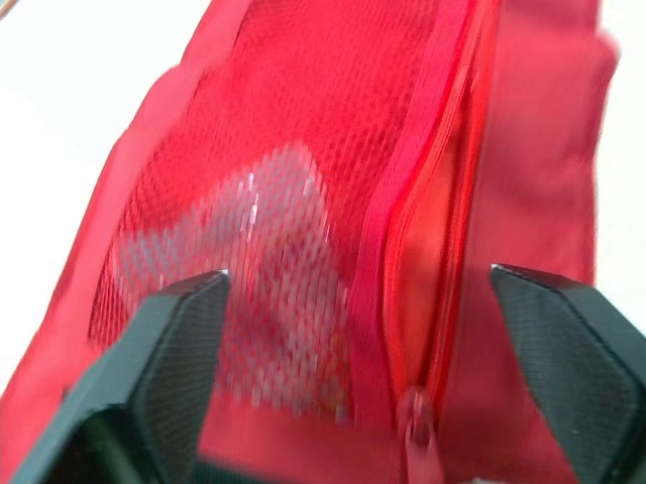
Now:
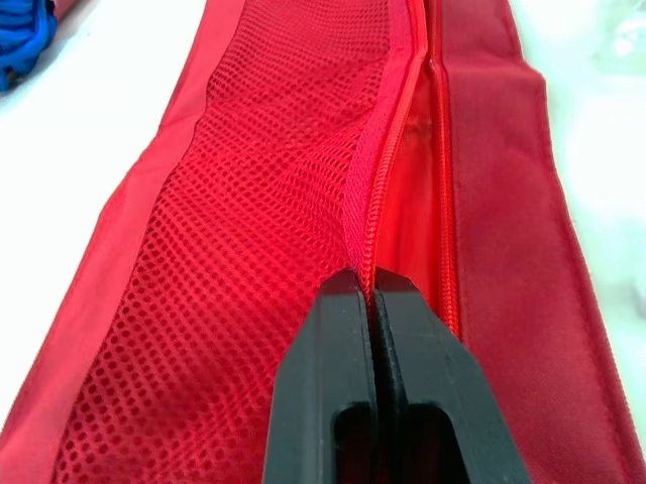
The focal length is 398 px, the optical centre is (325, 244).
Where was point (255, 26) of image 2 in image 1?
out of view
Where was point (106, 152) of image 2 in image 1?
out of view
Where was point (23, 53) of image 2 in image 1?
out of view
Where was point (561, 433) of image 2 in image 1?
out of view
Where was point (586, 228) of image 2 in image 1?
out of view
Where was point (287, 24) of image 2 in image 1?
out of view
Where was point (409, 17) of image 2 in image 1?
out of view
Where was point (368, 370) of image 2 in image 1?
on the gripper
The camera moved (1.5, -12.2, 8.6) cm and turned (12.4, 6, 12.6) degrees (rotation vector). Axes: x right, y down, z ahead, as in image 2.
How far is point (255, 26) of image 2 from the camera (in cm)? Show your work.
In image 1: out of view, so can't triangulate
Depth ≈ 18.5 cm
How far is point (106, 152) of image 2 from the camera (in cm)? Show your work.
In image 1: out of view, so can't triangulate
Depth ≈ 19.9 cm
